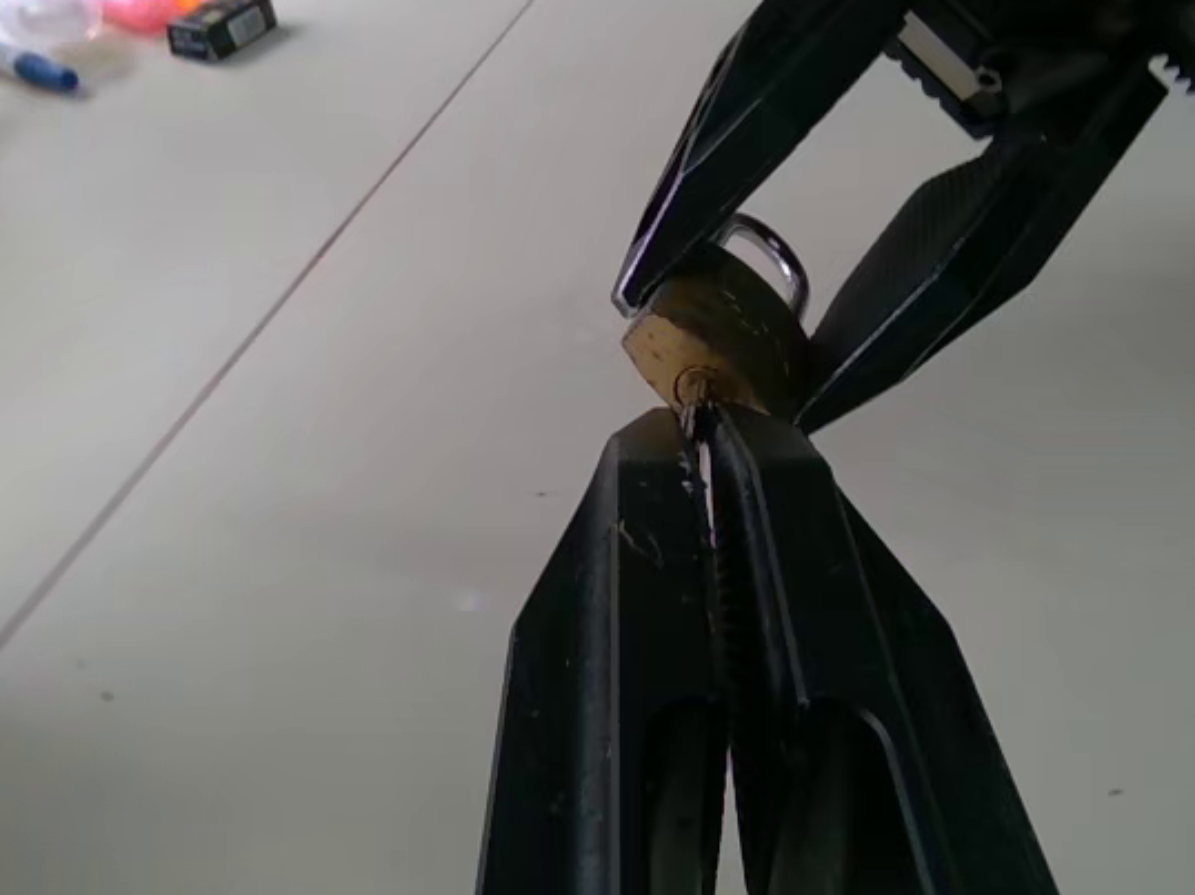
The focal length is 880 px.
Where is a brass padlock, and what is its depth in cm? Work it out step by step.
Pixel: (716, 338)
Edges: (675, 273), (800, 398)
Span in the image = √((800 − 675)² + (398 − 273)²) = 177 px
True span ≈ 2.3 cm
Depth = focal length × true span ÷ span in the image = 880 × 2.3 ÷ 177 = 11.4 cm
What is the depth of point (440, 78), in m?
0.382
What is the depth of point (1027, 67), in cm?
12.6
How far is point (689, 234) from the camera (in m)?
0.112
